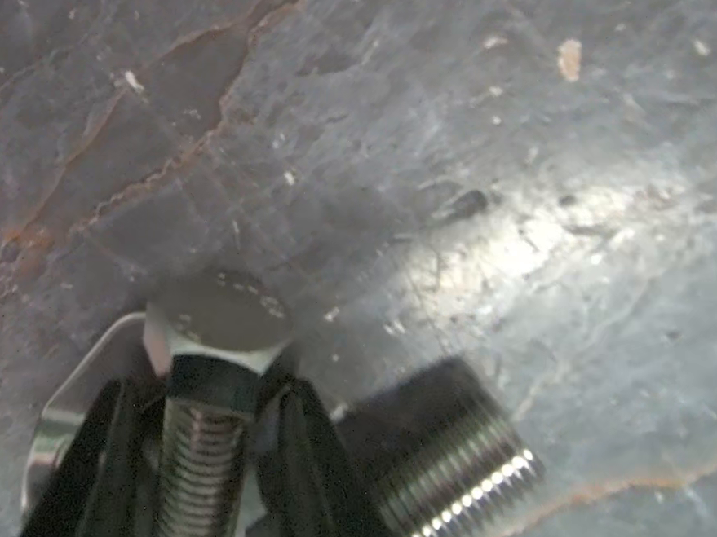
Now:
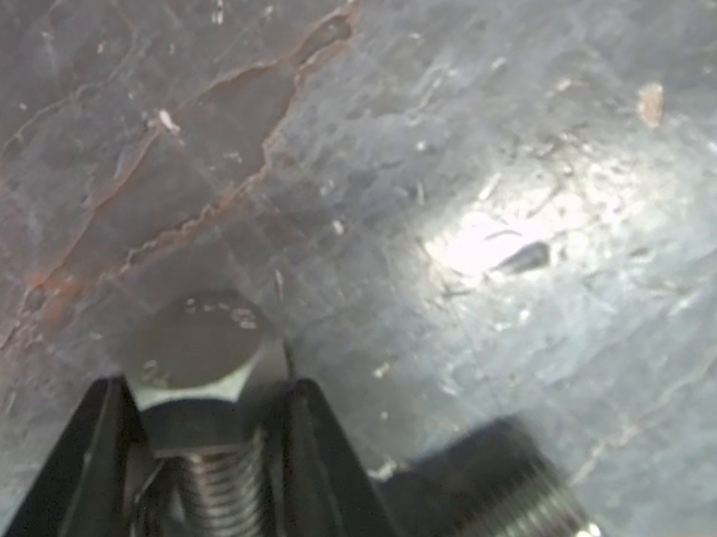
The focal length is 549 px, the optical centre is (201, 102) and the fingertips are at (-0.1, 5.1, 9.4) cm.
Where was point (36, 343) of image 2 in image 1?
[11, 293]
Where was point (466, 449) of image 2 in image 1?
[412, 389]
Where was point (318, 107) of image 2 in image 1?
[269, 66]
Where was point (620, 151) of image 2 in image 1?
[544, 104]
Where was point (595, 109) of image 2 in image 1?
[520, 64]
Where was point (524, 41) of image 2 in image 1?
[454, 2]
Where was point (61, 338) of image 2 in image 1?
[35, 288]
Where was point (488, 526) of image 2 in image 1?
[431, 455]
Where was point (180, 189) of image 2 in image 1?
[145, 144]
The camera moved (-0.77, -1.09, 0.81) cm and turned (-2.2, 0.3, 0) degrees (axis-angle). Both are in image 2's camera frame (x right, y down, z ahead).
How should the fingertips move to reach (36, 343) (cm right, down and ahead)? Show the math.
Match in image 1: (11, 293)
Lens distortion: small
With the camera's turn undone = (11, 293) rotated by (2.2, -0.3, 0) degrees = (10, 270)
Shift in y = 270 - 343 = -73 px
Pixels from centre = 270 - 102 = 168 px
Depth = (focal length * move down - pixels from centre * move ahead) / shift = (549 * (-1.09) - 168 * 0.81) / (-73) = (-598.41 - 136.08) / (-73) = -734.49 / (-73) = 10.1 cm
Right of the camera: about -3.1 cm
Down from the camera: about 4.2 cm
Offset = (right, down, depth) - fingertips = (-3.1, 4.2, 10.1) - (-0.1, 5.1, 9.4) = (-3.0, -0.9, 0.7) cm
Between the fingers? maybe
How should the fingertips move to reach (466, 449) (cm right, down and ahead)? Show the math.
Match in image 1: (412, 389)
Lens distortion: small
With the camera's turn undone = (412, 389) rotated by (2.2, -0.3, 0) degrees = (405, 362)
Shift in y = 362 - 449 = -87 px
Pixels from centre = 362 - 102 = 260 px
Depth = (focal length * move down - pixels from centre * move ahead) / shift = (549 * (-1.09) - 260 * 0.81) / (-87) = (-598.41 - 210.6) / (-87) = -809.01 / (-87) = 9.3 cm
Right of the camera: about 4.5 cm
Down from the camera: about 5.5 cm
Offset = (right, down, depth) - fingertips = (4.5, 5.5, 9.3) - (-0.1, 5.1, 9.4) = (4.6, 0.4, -0.1) cm
Between the fingers? maybe
